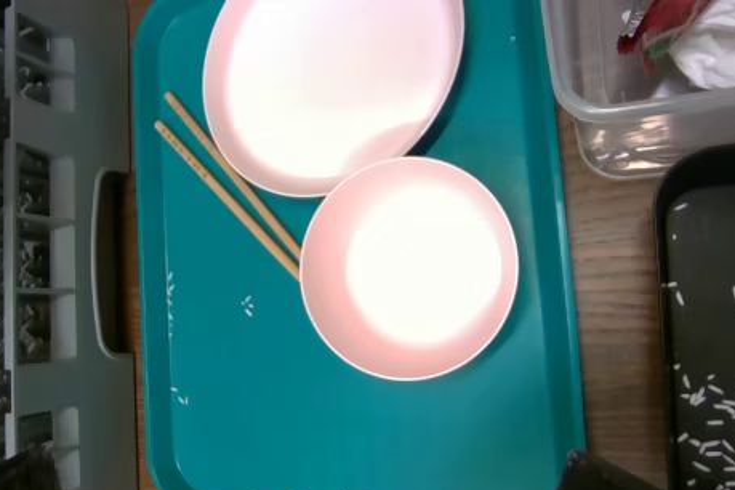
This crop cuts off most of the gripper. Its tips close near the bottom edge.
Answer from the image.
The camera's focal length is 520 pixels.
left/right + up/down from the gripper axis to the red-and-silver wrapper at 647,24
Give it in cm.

right by 14.0 / up by 8.1

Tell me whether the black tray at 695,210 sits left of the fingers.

no

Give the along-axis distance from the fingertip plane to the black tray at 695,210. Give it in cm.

18.0

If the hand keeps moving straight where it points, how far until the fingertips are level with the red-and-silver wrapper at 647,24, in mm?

167

